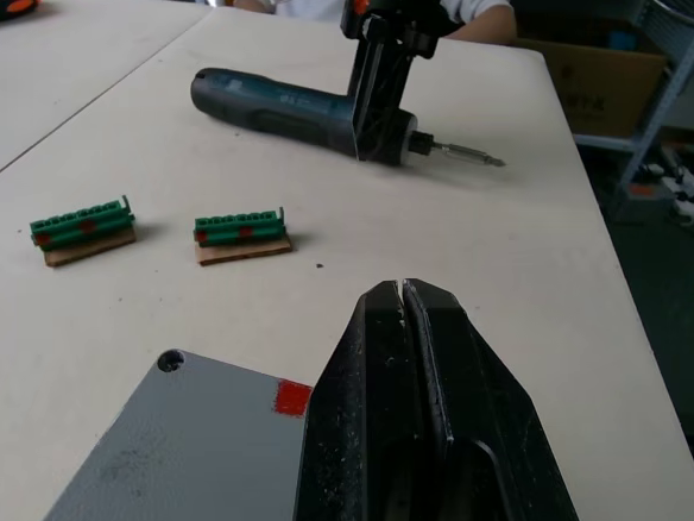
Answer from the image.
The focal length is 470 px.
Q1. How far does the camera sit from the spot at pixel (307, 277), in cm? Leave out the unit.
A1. 24.6

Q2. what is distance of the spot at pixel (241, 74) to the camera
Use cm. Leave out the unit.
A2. 34.2

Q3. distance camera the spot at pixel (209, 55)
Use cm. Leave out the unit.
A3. 46.8

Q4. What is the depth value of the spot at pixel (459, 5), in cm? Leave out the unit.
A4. 93.6

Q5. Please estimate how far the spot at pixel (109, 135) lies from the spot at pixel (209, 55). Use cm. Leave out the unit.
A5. 17.4

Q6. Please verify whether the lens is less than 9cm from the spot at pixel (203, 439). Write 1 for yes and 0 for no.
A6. 0

